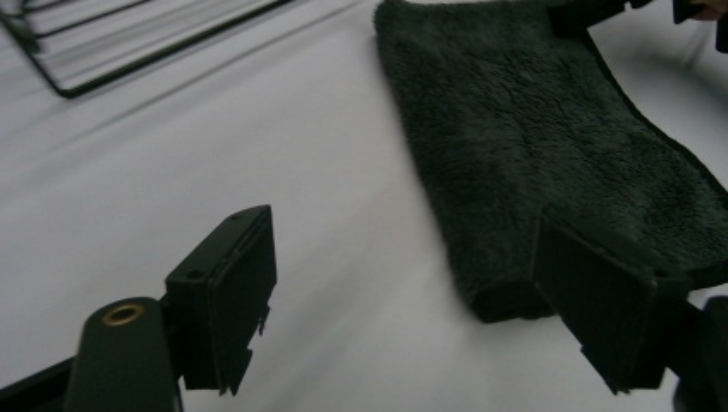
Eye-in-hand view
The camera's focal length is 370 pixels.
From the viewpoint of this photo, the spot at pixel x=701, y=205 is 17.9 centimeters away.
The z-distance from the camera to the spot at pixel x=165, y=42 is 21.4 centimeters.
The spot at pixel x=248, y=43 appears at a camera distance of 22.5 centimeters.
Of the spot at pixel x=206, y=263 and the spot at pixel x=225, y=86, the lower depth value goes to the spot at pixel x=206, y=263.
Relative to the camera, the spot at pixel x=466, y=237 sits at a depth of 16.8 centimeters.
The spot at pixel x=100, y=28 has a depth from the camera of 21.1 centimeters.
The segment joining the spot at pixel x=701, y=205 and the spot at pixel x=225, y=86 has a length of 25.0 centimeters.
